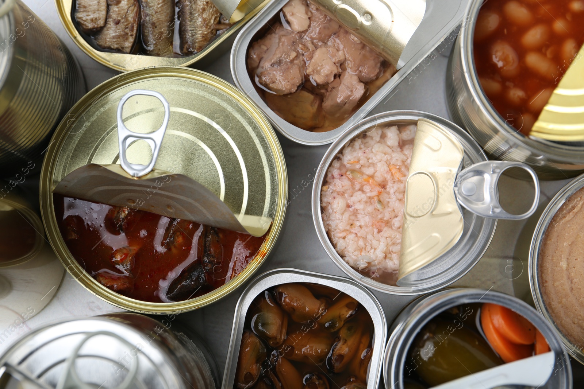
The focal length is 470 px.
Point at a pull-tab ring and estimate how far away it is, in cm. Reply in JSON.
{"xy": [136, 136], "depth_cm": 17.4}
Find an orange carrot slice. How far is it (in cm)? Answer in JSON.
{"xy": [501, 341], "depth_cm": 19.3}
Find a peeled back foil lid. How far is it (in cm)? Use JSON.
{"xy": [430, 198], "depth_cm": 21.1}
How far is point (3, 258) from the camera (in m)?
0.20
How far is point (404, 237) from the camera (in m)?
0.21
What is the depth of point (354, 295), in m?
0.21
